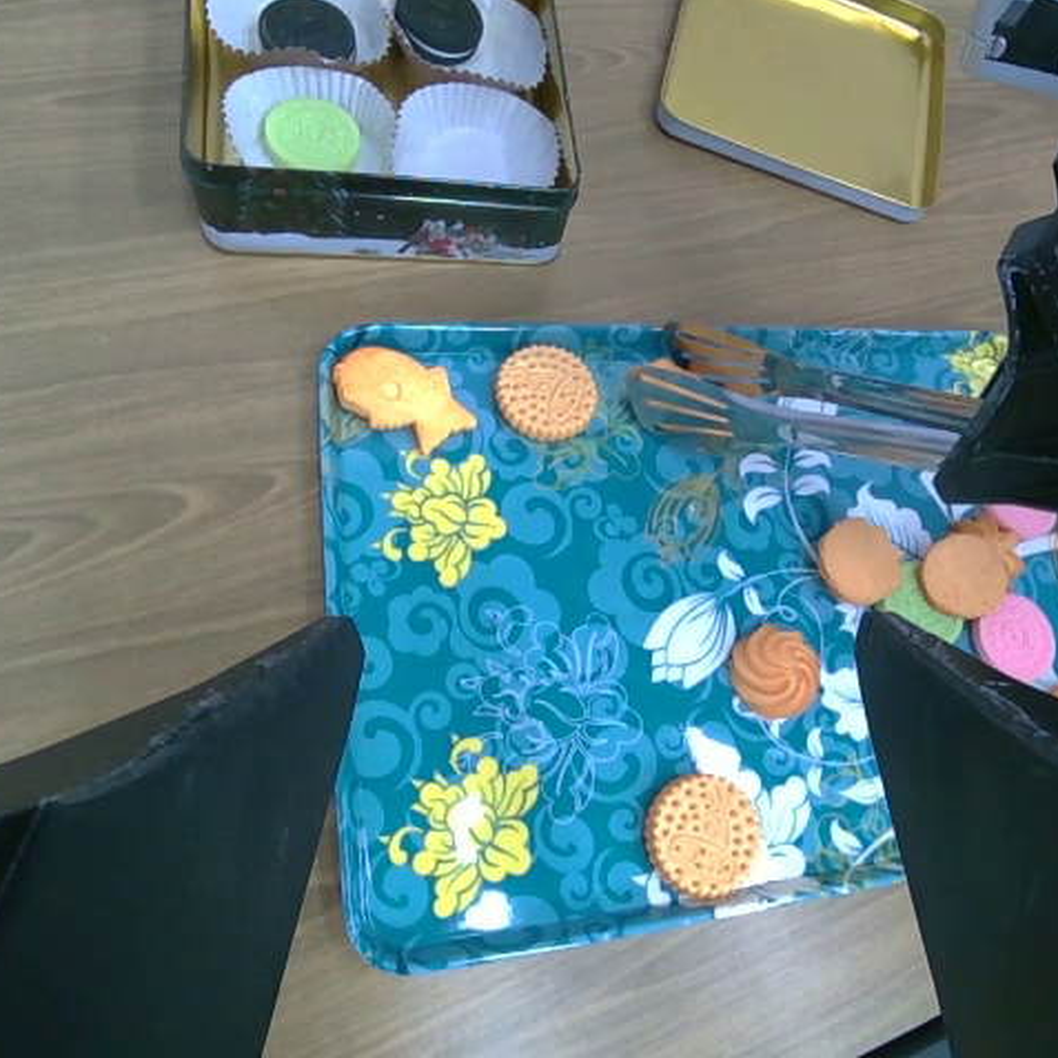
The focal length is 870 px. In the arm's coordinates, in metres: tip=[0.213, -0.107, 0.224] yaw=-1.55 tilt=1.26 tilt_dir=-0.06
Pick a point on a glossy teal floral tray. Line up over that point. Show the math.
Glossy teal floral tray: pixel (551, 602)
Where the gripper would land: (482, 768)
Offset right in the image ≈ 0.026 m
Offset up in the image ≈ 0.069 m
Image right, in the arm's axes = (cos(yaw), sin(yaw)) = (cos(-1.55), sin(-1.55)) = (0.021, -1.000)
Image up, in the arm's axes = (-sin(yaw), cos(yaw)) = (1.000, 0.021)
Move = offset right × image right + offset up × image up = 0.026 × (0.021, -1.000) + 0.069 × (1.000, 0.021) = (0.070, -0.025) m
New position = tip + move = (0.213, -0.107) + (0.070, -0.025) = (0.283, -0.132) m
Length of the move = √(0.070² + (-0.025)²) = 0.074 m
Lined up before moving (within 0.02 m)? 0.074 ≥ 0.02, so no
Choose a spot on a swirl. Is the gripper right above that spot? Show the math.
Swirl: pixel (772, 664)
Where the gripper would land: (482, 768)
Offset right in the image ≈ 0.122 m
Offset up in the image ≈ 0.045 m
Image right, in the arm's axes = (cos(yaw), sin(yaw)) = (cos(-1.55), sin(-1.55)) = (0.021, -1.000)
Image up, in the arm's axes = (-sin(yaw), cos(yaw)) = (1.000, 0.021)
Move = offset right × image right + offset up × image up = 0.122 × (0.021, -1.000) + 0.045 × (1.000, 0.021) = (0.048, -0.121) m
New position = tip + move = (0.213, -0.107) + (0.048, -0.121) = (0.261, -0.228) m
Length of the move = √(0.048² + (-0.121)²) = 0.130 m
Lined up (within 0.02 m)? 0.130 ≥ 0.02, so no
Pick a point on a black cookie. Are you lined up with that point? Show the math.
Black cookie: pixel (453, 43)
Where the gripper would land: (482, 768)
Offset right in the image ≈ -0.036 m
Offset up in the image ≈ 0.358 m
Image right, in the arm's axes = (cos(yaw), sin(yaw)) = (cos(-1.55), sin(-1.55)) = (0.021, -1.000)
Image up, in the arm's axes = (-sin(yaw), cos(yaw)) = (1.000, 0.021)
Move = offset right × image right + offset up × image up = -0.036 × (0.021, -1.000) + 0.358 × (1.000, 0.021) = (0.357, 0.044) m
New position = tip + move = (0.213, -0.107) + (0.357, 0.044) = (0.570, -0.063) m
Length of the move = √(0.357² + 0.044²) = 0.360 m
Lined up (within 0.02 m)? 0.360 ≥ 0.02, so no
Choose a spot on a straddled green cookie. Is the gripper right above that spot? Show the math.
Straddled green cookie: pixel (313, 136)
Where the gripper would land: (482, 768)
Offset right in the image ≈ -0.096 m
Offset up in the image ≈ 0.285 m
Image right, in the arm's axes = (cos(yaw), sin(yaw)) = (cos(-1.55), sin(-1.55)) = (0.021, -1.000)
Image up, in the arm's axes = (-sin(yaw), cos(yaw)) = (1.000, 0.021)
Move = offset right × image right + offset up × image up = -0.096 × (0.021, -1.000) + 0.285 × (1.000, 0.021) = (0.283, 0.102) m
New position = tip + move = (0.213, -0.107) + (0.283, 0.102) = (0.496, -0.005) m
Length of the move = √(0.283² + 0.102²) = 0.301 m
Lined up (within 0.02 m)? 0.301 ≥ 0.02, so no
